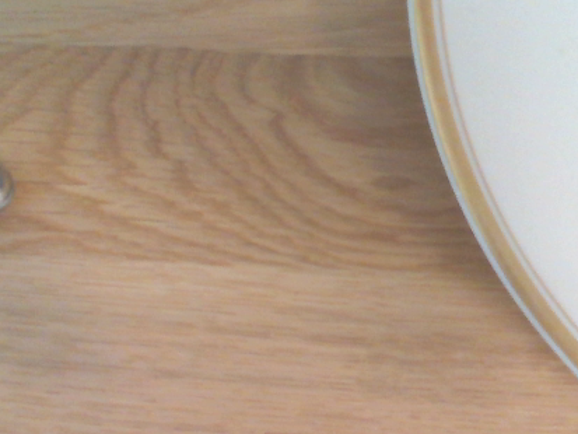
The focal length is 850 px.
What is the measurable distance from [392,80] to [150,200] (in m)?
0.06

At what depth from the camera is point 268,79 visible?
0.20m

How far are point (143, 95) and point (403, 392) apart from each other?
0.303 feet

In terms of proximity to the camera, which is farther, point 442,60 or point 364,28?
point 364,28

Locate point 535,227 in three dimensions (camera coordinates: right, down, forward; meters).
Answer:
(0.049, 0.002, 0.169)

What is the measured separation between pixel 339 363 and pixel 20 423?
0.07 m

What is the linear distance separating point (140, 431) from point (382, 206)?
77mm

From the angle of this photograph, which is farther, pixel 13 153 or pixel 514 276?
pixel 13 153

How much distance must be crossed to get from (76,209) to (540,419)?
0.12 m

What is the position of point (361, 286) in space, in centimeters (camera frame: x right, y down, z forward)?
(1.7, 1.6, 19.7)

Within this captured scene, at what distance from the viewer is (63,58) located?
20.2 cm

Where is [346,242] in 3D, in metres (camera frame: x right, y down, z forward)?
(0.013, 0.006, 0.198)

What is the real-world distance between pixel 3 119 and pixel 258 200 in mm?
63

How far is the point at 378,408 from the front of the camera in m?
0.20

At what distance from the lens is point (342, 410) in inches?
7.69

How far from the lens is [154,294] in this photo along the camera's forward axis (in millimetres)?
198

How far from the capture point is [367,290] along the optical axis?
19.7 centimetres

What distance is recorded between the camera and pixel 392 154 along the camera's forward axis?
0.653ft

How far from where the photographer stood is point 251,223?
199 millimetres

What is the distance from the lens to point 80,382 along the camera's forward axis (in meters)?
0.20
